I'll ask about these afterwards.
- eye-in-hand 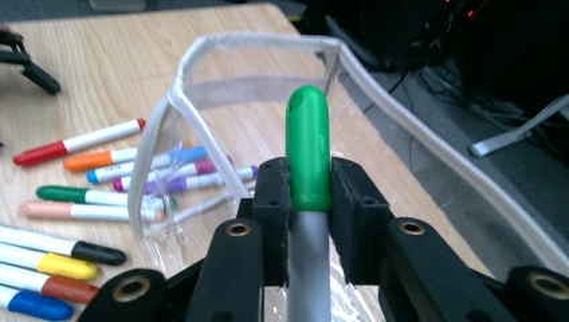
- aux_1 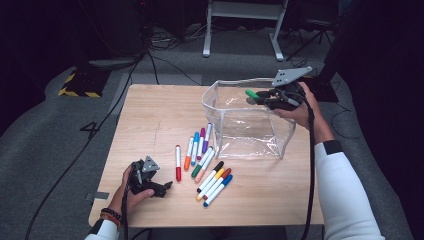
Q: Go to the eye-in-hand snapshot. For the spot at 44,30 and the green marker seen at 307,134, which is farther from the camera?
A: spot at 44,30
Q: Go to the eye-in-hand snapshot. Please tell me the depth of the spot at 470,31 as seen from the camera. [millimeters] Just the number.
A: 1709
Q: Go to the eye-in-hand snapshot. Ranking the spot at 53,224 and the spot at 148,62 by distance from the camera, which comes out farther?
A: spot at 148,62
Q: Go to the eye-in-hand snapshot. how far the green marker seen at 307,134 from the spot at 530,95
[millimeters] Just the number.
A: 2224
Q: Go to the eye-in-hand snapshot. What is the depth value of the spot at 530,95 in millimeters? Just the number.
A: 1731
